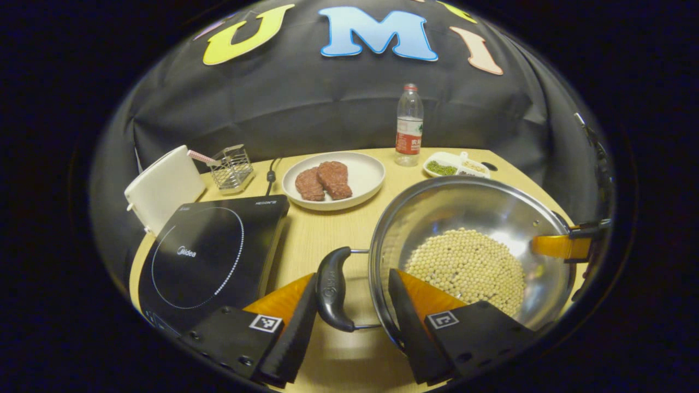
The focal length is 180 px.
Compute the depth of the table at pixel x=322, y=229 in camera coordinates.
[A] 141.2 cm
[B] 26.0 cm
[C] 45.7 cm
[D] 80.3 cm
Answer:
[B]
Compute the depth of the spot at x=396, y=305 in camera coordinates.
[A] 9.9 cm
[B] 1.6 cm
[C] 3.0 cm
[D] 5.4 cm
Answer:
[A]
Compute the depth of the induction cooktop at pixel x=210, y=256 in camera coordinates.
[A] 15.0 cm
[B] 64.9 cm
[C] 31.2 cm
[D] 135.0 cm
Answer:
[A]
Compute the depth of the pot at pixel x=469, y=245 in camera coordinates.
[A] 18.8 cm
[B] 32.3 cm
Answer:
[A]
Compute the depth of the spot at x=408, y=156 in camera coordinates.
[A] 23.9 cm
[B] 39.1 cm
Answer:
[B]
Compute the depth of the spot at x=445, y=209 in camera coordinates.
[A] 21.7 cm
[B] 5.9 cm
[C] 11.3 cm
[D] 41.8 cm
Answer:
[A]
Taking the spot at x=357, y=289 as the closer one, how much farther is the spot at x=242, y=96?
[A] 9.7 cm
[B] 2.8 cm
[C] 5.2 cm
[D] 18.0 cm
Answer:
[D]
